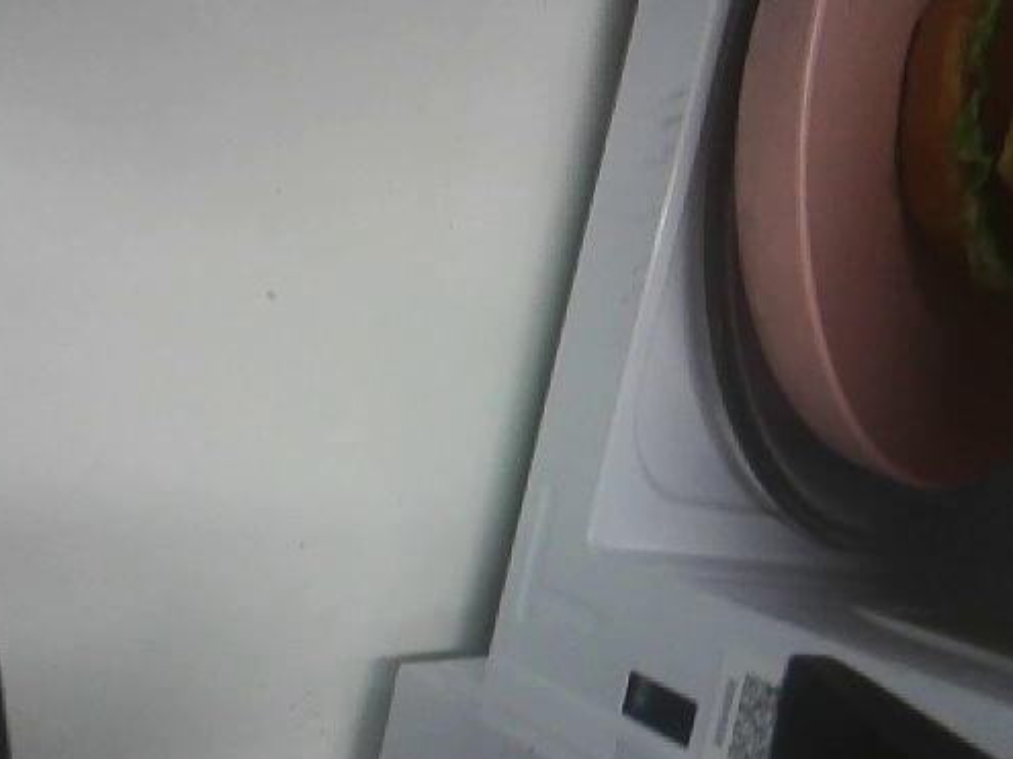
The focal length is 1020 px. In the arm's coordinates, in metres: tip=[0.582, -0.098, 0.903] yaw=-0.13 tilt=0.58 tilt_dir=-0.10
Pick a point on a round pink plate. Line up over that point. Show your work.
Round pink plate: at (926, 387)
Going straight down, the gripper lands at: (40, 408)
Error right in the picture ≈ 0.258 m
Error up in the picture ≈ -0.020 m, ignoring height (the point only appears above the landing spot because of the viewpoint)
Picture right, in the arm's axes = (cos(yaw), sin(yaw)) = (cos(-0.13), sin(-0.13)) = (0.992, -0.130)
Picture up, in the arm's axes = (-sin(yaw), cos(yaw)) = (0.130, 0.992)
Move = error right × picture right + error up × picture up = 0.258 × (0.992, -0.130) + (-0.020) × (0.130, 0.992) = (0.253, -0.053) m
Target = tip + move = (0.582, -0.098) + (0.253, -0.053) = (0.835, -0.151) m
Length of the move = √(0.253² + (-0.053)²) = 0.258 m
Lined up before the move (within 0.02 m)? 0.258 ≥ 0.02, so no
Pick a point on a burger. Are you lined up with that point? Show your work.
Burger: at (977, 144)
Going straight down, the gripper lands at: (40, 408)
Error right in the picture ≈ 0.252 m
Error up in the picture ≈ 0.055 m
Picture right, in the arm's axes = (cos(yaw), sin(yaw)) = (cos(-0.13), sin(-0.13)) = (0.992, -0.130)
Picture up, in the arm's axes = (-sin(yaw), cos(yaw)) = (0.130, 0.992)
Move = error right × picture right + error up × picture up = 0.252 × (0.992, -0.130) + 0.055 × (0.130, 0.992) = (0.257, 0.022) m
Target = tip + move = (0.582, -0.098) + (0.257, 0.022) = (0.839, -0.076) m
Length of the move = √(0.257² + 0.022²) = 0.258 m
Lined up (within 0.02 m)? 0.258 ≥ 0.02, so no
